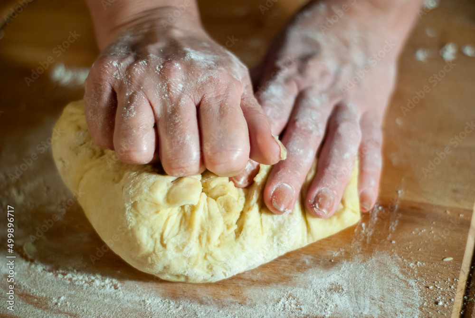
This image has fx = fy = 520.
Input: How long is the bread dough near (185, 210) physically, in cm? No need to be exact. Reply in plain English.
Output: The estimated length of the bread dough near (185, 210) is 17 cm.
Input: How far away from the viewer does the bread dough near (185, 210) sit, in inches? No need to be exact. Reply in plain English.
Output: In this image, the depth of the bread dough near (185, 210) is roughly 12 in.
